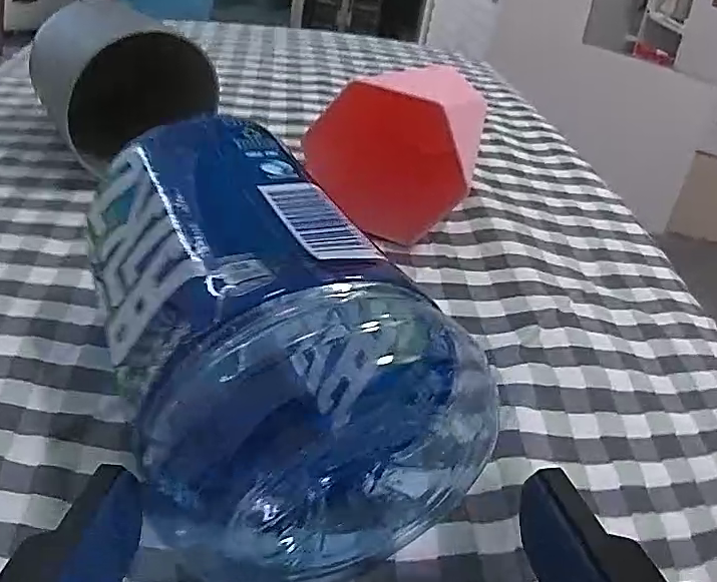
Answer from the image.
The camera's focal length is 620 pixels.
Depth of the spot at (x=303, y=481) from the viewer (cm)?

10.0 centimetres, roughly.

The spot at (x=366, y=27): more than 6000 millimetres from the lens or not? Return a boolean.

False

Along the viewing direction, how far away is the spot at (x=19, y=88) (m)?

It's roughly 0.337 metres from the lens.

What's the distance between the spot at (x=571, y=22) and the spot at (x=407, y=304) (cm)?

Straight line: 129.5 centimetres.

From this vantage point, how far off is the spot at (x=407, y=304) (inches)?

Estimated at 4.3 inches.

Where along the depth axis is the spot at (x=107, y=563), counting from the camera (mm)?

It's roughly 88 millimetres from the lens.

